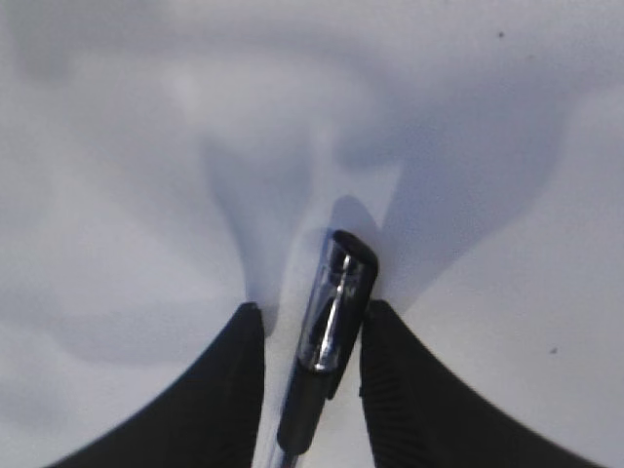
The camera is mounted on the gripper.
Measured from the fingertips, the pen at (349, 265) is 0.9 in away.
